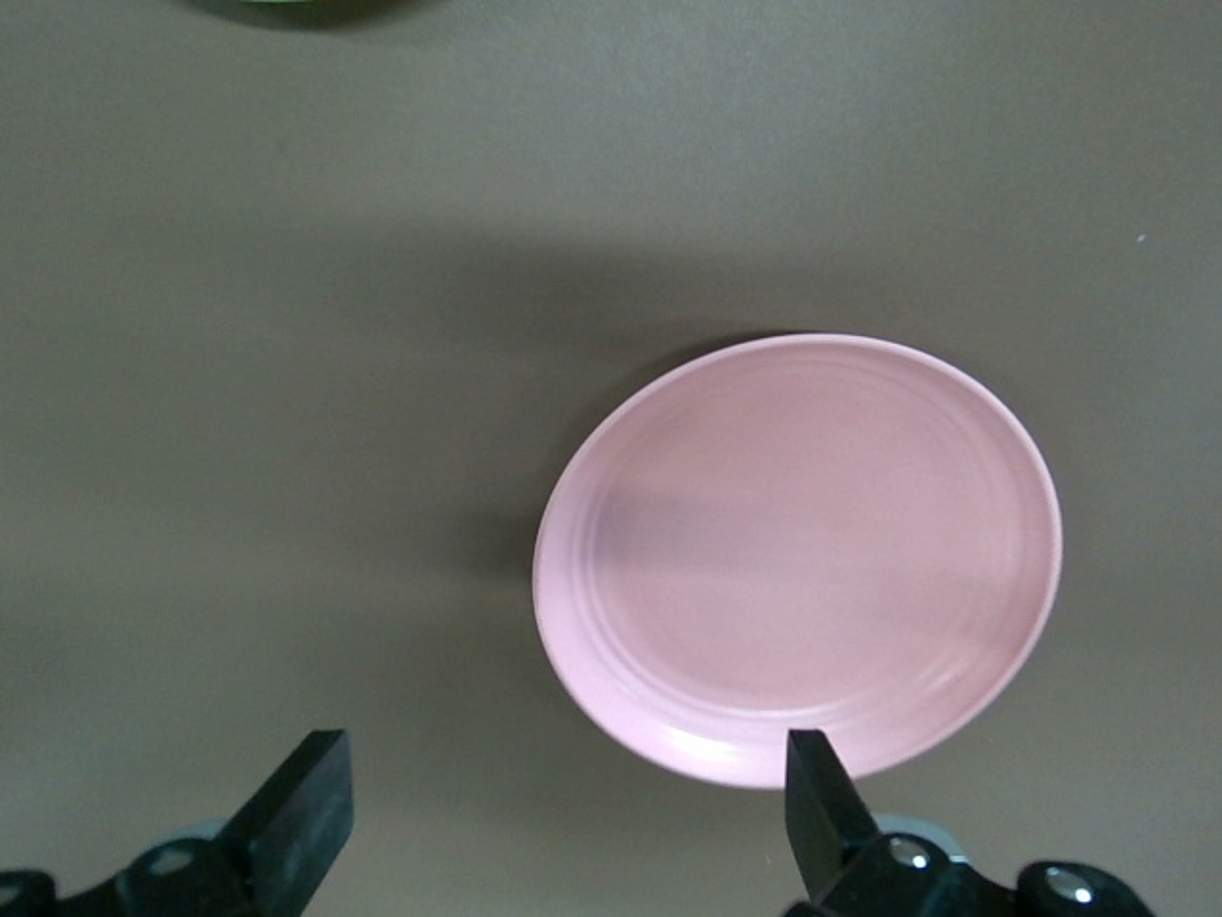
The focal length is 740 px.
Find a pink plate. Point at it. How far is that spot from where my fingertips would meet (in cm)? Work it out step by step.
Where the fingertips would meet: at (570, 746), depth ≈ 16.4 cm
Pink plate: at (804, 533), depth ≈ 29.5 cm
Ahead = object depth − fingertip depth = 29.5 − 16.4 = 13.1 cm
Right of the fingertips ≈ 8.5 cm
Down from the fingertips ≈ -3.5 cm
Straight-line distance = √(ahead² + right² + down²) = √(13.1² + 8.5² + (-3.5)²) = 16.0 cm
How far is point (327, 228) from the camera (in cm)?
25.5
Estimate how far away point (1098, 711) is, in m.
0.332
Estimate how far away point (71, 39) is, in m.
0.234
